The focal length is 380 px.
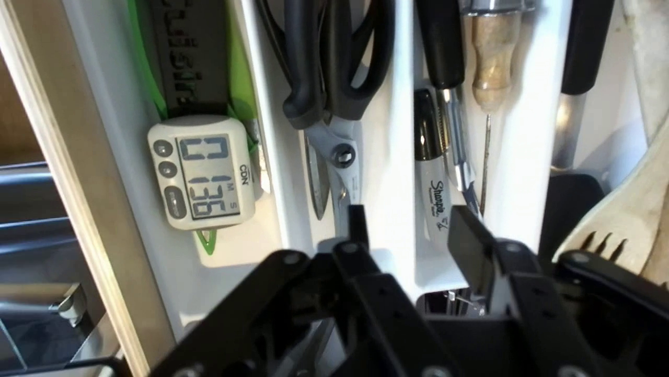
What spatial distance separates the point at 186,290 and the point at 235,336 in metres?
0.244

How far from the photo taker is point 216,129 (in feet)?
0.837

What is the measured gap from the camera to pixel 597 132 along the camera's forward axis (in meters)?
0.309

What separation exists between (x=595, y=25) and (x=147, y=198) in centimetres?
32.7

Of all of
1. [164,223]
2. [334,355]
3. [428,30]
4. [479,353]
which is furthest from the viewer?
[334,355]

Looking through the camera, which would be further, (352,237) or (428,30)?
(428,30)

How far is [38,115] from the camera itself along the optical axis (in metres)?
0.189

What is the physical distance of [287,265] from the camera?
0.115 metres

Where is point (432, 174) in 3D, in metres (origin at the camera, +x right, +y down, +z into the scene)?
(0.073, -0.012, 0.295)

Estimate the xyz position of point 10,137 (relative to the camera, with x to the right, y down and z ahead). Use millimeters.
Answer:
(-905, -145, 1064)

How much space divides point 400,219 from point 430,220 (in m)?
0.038

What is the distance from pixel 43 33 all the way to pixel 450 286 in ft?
0.999

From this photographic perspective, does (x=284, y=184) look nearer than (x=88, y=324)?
Yes

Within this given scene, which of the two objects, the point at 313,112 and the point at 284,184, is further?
the point at 284,184

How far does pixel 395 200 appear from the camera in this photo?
28.7cm

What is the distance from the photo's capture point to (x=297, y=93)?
0.233m

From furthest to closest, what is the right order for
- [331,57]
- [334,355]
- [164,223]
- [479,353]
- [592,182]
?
[334,355]
[592,182]
[164,223]
[331,57]
[479,353]

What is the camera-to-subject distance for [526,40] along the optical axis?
25.7cm

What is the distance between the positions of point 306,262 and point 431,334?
50mm

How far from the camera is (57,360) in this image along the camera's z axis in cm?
33.1

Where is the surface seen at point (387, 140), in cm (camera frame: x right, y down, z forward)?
(3.7, -3.7, 28.6)

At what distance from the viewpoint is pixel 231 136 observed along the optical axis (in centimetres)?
25.9

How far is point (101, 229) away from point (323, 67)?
0.162m
